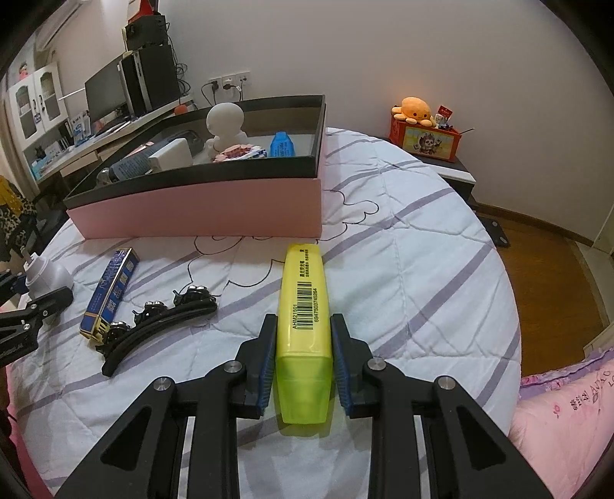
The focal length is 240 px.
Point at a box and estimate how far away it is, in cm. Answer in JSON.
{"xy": [416, 139], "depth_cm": 88.6}
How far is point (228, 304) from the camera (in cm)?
13.1
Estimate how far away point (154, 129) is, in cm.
28.8
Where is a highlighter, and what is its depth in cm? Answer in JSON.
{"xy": [303, 356], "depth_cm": 9.3}
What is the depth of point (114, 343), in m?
0.104
